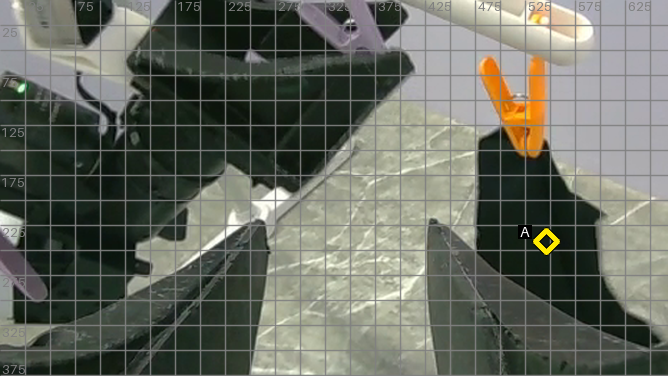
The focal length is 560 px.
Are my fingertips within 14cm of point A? no
